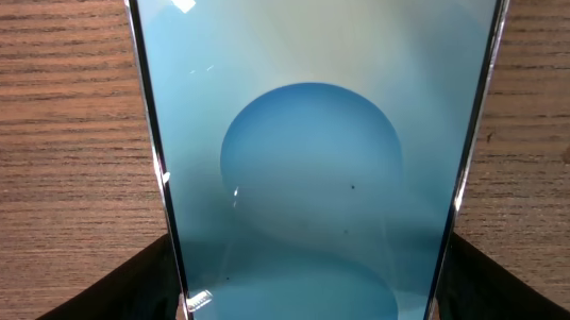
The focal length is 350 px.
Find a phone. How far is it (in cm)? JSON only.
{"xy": [318, 43], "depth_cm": 6.9}
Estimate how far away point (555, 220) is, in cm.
9.5
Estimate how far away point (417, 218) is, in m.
0.085
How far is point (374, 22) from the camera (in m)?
0.068
